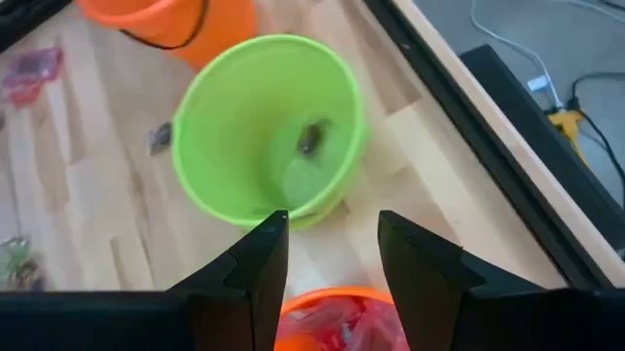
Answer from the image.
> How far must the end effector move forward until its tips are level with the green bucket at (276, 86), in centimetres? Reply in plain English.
Ignoring sideways offset, the green bucket at (276, 86) is ahead of the fingertips along the approach axis by 20.6 cm.
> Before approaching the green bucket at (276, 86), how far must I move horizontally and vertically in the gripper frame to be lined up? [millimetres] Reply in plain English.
The in-plane displacement from the gripper axis to the green bucket at (276, 86) amounts to 42 mm left and 30 mm up.
